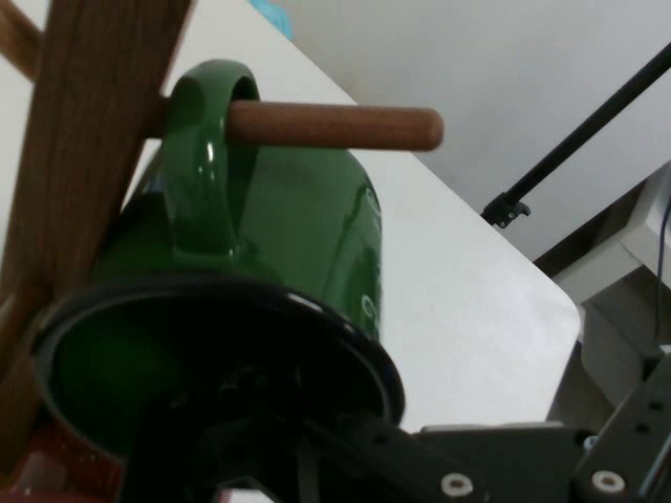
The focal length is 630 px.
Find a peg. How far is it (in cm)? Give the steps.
Location: (333, 126)
Opposite edges: (228, 121), (443, 131)
Size in the image = sqrt((443 - 228)^2 + (131 - 121)^2) = 215 px
True size: about 4.8 cm
Distance = focal length * true size / size in the image = 630 * 4.8 / 215 = 14.1 cm
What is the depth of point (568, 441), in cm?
11.1
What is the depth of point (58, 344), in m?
0.152
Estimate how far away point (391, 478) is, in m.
0.098
